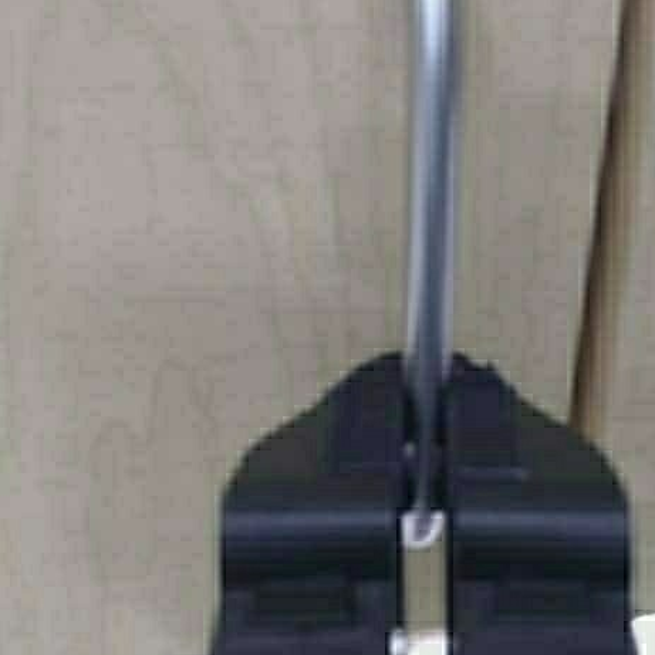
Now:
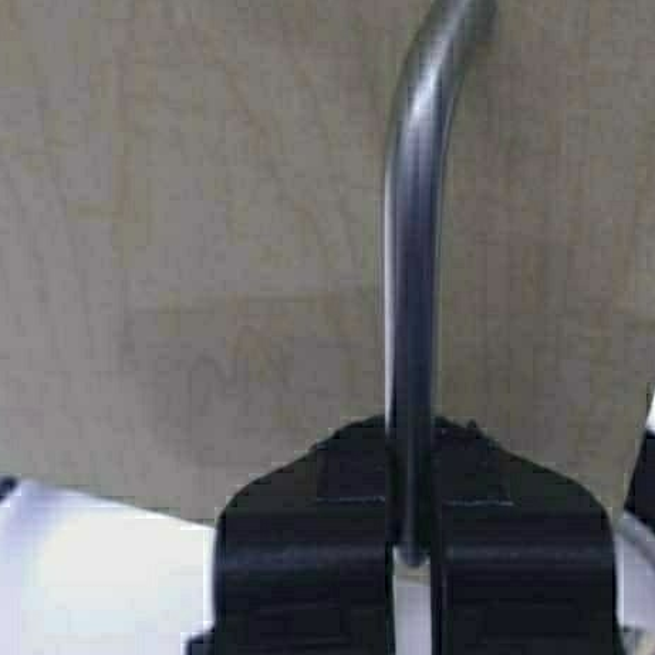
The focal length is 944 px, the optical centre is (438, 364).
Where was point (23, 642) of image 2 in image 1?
out of view
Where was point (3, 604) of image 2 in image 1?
out of view
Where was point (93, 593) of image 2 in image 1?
out of view
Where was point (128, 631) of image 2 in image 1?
out of view
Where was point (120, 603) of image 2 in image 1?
out of view
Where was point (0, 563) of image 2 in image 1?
out of view
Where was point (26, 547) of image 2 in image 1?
out of view
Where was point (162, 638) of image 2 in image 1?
out of view
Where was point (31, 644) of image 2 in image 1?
out of view
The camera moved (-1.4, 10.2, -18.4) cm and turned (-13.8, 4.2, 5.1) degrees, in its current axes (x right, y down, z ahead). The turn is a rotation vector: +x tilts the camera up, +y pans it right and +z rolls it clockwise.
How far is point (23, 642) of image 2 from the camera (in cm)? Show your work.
In image 1: out of view, so can't triangulate
Depth: about 59.2 cm
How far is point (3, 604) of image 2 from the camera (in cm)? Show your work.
In image 1: out of view, so can't triangulate
Depth: about 61.2 cm
